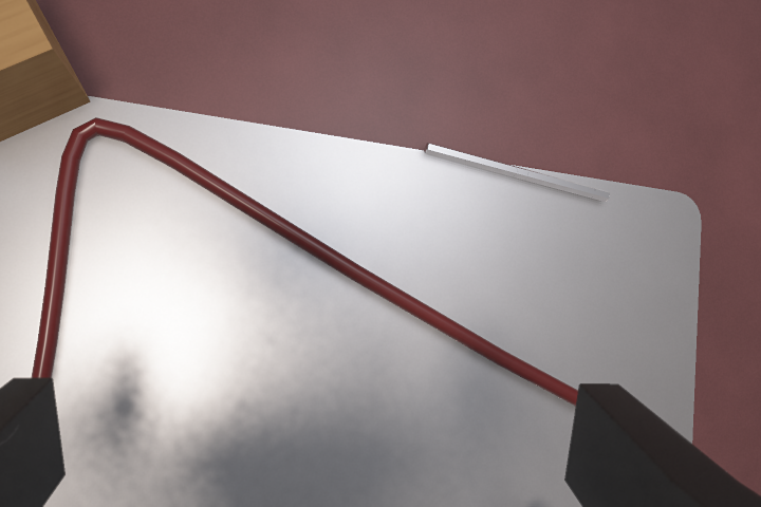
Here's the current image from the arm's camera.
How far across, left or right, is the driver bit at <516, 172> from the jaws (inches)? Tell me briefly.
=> Something like 3.0 inches right.
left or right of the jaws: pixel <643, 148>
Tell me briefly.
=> Right, judging by the image.
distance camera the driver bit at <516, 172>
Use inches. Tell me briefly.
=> 7.9 inches, roughly.
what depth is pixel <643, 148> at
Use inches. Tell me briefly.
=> About 8.6 inches from the camera.
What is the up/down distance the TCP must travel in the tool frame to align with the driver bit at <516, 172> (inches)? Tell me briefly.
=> Approximately 1.7 inches up.
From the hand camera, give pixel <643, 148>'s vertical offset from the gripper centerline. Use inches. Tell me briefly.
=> 2.0 inches up in the wrist view.
